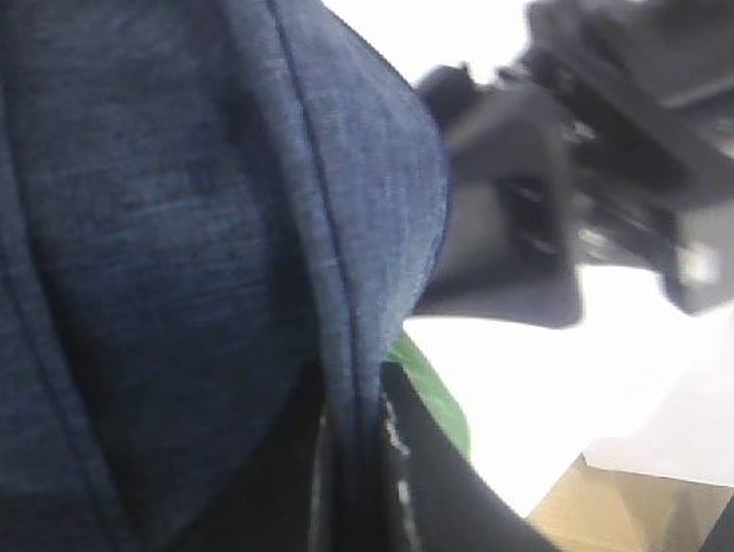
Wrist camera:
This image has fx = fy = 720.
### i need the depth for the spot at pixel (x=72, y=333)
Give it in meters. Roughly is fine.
It's 0.11 m away.

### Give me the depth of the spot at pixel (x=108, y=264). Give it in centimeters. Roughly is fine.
Close to 11 cm.

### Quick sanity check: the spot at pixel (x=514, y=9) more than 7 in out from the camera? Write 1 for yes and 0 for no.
1

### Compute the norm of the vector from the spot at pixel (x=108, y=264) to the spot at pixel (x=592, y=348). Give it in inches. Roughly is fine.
Roughly 15 in.

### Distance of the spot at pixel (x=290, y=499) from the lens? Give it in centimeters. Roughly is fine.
The spot at pixel (x=290, y=499) sits about 8 cm away.

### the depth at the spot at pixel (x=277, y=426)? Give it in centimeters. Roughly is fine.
Around 10 cm.

